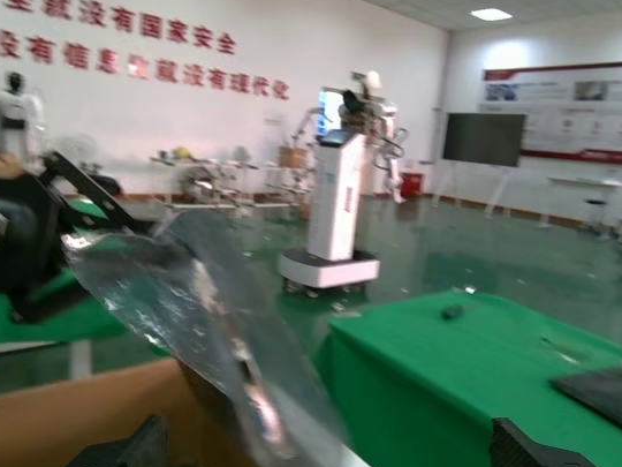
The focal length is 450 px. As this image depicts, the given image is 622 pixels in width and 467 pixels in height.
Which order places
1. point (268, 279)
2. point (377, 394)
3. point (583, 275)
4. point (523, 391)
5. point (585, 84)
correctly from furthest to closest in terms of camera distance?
1. point (585, 84)
2. point (583, 275)
3. point (268, 279)
4. point (377, 394)
5. point (523, 391)

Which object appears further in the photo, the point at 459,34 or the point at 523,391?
the point at 459,34

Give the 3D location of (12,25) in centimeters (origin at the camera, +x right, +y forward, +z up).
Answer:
(-338.2, 498.3, 234.7)

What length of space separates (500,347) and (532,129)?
7.566 metres

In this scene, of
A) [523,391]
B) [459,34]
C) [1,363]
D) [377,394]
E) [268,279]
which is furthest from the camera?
[459,34]

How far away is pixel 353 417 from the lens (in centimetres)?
104.3

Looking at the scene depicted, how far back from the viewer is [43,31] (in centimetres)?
516.6

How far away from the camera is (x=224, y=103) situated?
666.6 centimetres

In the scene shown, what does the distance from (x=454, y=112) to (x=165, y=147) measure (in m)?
5.311

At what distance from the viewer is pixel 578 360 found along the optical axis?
3.390 feet

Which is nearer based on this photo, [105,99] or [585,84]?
[105,99]

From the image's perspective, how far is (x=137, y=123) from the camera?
237.04 inches

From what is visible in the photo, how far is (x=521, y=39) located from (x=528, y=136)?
1.666m

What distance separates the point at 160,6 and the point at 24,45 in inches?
68.66

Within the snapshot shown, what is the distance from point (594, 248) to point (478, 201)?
242.3 cm

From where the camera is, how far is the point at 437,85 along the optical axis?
8.991m

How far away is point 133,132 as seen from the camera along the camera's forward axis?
6.000m

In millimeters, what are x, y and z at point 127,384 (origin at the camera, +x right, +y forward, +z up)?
(-209, 506, -171)

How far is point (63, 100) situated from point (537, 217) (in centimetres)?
721.8

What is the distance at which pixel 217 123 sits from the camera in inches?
262.64

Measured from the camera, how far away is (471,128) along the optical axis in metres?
7.627

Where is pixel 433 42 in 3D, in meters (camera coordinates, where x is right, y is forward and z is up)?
(2.372, 8.763, 3.709)
